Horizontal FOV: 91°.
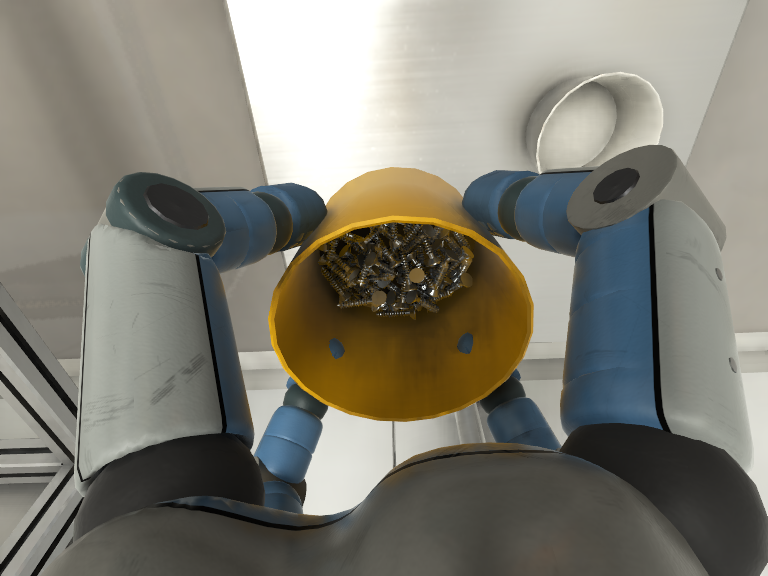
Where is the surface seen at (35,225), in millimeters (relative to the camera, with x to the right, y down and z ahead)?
(-482, -87, 522)

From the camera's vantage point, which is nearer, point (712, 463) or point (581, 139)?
point (712, 463)

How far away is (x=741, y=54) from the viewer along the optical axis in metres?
0.41

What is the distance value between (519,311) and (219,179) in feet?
1.52

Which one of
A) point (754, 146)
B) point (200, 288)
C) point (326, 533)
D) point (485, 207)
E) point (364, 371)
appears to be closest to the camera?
point (326, 533)

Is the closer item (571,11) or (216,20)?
(571,11)

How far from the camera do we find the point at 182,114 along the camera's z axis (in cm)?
44.3

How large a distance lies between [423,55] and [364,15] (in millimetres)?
60

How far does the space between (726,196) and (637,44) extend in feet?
0.95

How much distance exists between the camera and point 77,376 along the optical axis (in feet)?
2.18

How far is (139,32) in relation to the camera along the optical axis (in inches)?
15.72

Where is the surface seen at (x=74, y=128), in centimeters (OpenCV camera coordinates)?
(-37.1, -19.1, 45.2)

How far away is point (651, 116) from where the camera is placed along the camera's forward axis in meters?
0.32

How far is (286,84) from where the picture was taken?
1.163 ft

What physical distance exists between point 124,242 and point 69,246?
24.61 inches

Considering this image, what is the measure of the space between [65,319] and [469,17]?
2.351 feet

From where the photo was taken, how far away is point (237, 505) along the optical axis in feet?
0.15

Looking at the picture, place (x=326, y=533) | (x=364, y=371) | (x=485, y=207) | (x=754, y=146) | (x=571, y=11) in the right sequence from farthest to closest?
(x=754, y=146), (x=571, y=11), (x=364, y=371), (x=485, y=207), (x=326, y=533)

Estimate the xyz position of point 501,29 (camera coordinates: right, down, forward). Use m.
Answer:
(0.103, -0.226, 0.330)

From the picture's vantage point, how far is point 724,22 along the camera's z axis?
1.071 ft

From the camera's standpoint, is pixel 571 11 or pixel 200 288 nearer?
pixel 200 288

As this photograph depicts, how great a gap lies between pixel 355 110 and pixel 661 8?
276 mm

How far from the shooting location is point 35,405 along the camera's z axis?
39.6 cm
